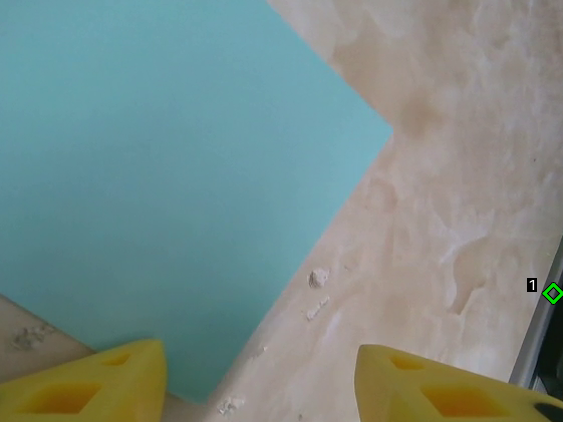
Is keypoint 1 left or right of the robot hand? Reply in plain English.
Right, no doubt.
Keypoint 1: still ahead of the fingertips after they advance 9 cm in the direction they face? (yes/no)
yes
